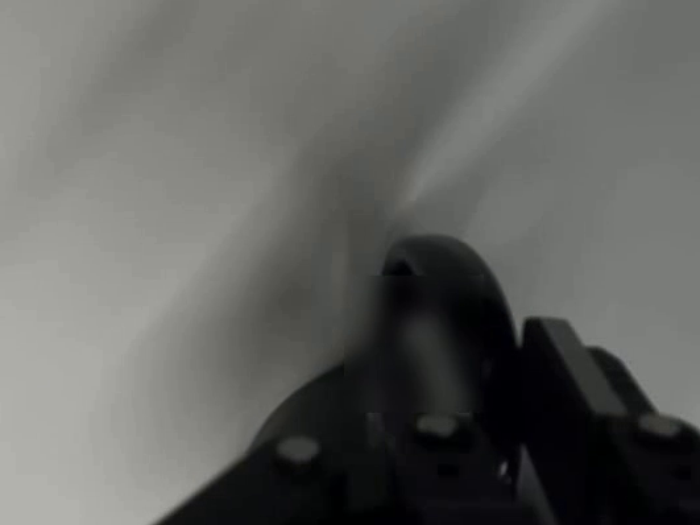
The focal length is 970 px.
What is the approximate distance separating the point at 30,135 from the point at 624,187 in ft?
0.48

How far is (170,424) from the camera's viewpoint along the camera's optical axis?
250 mm

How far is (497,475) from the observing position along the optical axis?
119mm

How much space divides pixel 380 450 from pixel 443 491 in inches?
0.70

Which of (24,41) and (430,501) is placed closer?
(430,501)

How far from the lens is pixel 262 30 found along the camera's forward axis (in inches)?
9.12

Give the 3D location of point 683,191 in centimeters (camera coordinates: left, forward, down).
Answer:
(-8.4, 25.0, -1.8)

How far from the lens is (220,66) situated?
0.23m

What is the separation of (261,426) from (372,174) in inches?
2.80

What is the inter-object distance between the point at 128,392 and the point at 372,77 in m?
0.10

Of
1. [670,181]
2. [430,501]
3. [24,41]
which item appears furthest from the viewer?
[670,181]

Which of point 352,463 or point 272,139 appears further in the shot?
point 272,139

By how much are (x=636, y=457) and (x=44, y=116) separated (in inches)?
6.46

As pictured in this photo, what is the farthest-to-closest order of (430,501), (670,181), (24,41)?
(670,181) → (24,41) → (430,501)

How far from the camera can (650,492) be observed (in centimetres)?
11.6

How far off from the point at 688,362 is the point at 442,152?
8.8 centimetres

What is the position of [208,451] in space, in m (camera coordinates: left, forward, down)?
(0.037, 0.252, 0.050)

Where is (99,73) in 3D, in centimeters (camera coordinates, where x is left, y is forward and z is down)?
(6.0, 23.0, -4.5)

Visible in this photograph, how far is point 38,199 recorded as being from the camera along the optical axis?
23.5 centimetres

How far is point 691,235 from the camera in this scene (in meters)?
0.25

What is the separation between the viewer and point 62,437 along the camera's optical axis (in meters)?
0.25

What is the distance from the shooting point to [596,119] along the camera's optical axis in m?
0.24

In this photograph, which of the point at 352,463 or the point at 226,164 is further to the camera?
the point at 226,164
